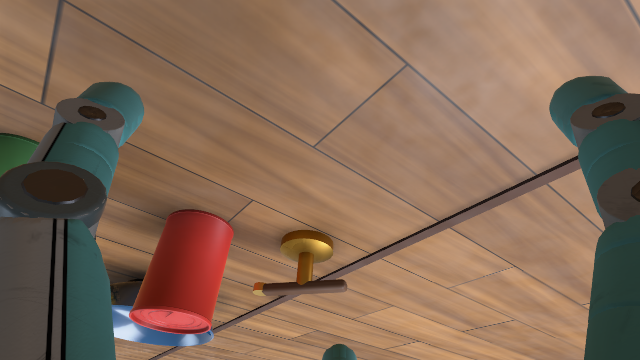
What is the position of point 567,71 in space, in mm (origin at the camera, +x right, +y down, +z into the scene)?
(142, -62, 197)

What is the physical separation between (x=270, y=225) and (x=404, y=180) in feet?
0.466

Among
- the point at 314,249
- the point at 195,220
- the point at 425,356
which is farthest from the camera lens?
the point at 425,356

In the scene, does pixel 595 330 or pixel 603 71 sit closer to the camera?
pixel 595 330

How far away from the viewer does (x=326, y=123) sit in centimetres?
23.7

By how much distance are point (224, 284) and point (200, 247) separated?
181 mm

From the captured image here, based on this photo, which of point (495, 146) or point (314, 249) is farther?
point (314, 249)

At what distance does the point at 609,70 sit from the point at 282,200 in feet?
0.796

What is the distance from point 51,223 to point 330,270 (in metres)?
0.364

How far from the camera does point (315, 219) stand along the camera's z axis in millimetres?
332

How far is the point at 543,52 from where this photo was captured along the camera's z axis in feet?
0.620

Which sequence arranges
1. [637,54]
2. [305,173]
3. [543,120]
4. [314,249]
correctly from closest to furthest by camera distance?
[637,54] → [543,120] → [305,173] → [314,249]

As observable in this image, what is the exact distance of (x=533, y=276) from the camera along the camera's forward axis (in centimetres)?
40.1

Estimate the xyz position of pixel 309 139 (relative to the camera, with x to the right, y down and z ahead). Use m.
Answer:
(-0.008, -0.029, 0.250)

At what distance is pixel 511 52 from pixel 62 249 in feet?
0.708

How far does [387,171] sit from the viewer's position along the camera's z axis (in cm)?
27.2

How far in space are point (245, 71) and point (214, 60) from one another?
1.9 cm

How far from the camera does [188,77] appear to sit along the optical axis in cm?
21.4

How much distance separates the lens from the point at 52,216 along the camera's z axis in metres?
0.077

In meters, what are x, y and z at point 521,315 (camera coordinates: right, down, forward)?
(0.293, 0.197, 0.500)

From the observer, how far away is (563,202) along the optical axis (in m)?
0.291

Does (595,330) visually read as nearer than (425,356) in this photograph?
Yes

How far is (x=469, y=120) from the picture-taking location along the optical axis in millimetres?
228
